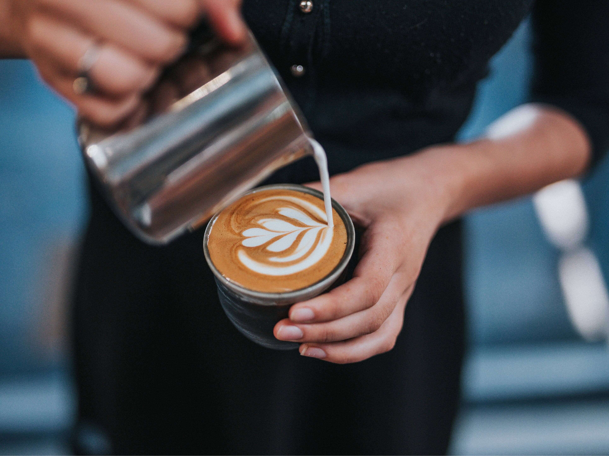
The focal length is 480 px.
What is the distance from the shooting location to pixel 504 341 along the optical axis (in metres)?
2.53

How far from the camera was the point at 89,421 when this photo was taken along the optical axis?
137cm

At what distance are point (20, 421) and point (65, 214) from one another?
3.47 feet

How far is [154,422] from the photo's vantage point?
4.26 feet

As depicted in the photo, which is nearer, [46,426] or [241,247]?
[241,247]

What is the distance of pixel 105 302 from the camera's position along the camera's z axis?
1181mm

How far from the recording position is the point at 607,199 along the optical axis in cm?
260

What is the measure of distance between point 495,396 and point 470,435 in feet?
0.77

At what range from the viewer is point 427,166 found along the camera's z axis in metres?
1.04

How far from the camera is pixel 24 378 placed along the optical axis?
2251mm

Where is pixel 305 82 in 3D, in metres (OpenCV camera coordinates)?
(0.00, -0.28, 0.93)

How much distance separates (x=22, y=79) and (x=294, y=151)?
7.14ft

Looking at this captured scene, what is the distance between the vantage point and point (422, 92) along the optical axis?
0.98 m

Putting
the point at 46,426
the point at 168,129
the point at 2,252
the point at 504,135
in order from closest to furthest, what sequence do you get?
the point at 168,129
the point at 504,135
the point at 46,426
the point at 2,252

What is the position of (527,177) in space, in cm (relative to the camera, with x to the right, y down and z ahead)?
(56, -13, 123)

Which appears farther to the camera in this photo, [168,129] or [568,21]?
[568,21]

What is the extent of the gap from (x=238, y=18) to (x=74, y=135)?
93.6 inches

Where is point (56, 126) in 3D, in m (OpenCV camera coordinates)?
(-1.37, -0.56, 2.65)

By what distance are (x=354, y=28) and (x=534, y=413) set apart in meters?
2.16

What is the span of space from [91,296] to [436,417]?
935 millimetres

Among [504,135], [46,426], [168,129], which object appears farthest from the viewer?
[46,426]

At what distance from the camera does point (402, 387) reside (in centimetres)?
115

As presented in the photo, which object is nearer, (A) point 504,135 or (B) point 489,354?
(A) point 504,135
